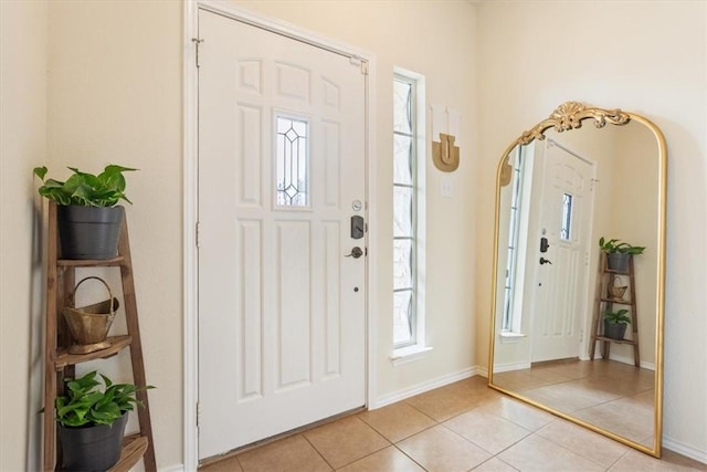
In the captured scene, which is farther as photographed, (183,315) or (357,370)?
(357,370)

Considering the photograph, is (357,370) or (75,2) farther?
(357,370)

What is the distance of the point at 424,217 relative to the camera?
98.7 inches

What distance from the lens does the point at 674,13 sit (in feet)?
6.04

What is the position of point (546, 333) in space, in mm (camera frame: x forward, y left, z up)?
(2311, -1264, -637)

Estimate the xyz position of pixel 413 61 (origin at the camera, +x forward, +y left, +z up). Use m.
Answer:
(2.44, -0.42, 1.21)

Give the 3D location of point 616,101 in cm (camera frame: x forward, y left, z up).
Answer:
(206, -154, 79)

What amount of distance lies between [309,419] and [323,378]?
9.2 inches

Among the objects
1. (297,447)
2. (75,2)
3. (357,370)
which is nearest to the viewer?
(75,2)

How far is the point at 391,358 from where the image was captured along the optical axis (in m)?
2.34

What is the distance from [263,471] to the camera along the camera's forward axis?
1.67m

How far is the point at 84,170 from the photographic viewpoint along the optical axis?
1.45 m

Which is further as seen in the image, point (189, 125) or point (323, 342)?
point (323, 342)

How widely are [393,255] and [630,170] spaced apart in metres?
1.44

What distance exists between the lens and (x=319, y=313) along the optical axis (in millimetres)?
2051

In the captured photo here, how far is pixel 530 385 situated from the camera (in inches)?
93.1

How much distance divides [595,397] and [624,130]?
1.56m

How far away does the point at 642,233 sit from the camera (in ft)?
6.35

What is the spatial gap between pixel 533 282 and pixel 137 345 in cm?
231

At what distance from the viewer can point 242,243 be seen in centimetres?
181

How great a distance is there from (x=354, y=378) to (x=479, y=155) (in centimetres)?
194

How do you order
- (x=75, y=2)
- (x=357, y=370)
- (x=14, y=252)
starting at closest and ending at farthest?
1. (x=14, y=252)
2. (x=75, y=2)
3. (x=357, y=370)

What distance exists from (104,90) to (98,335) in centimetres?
100
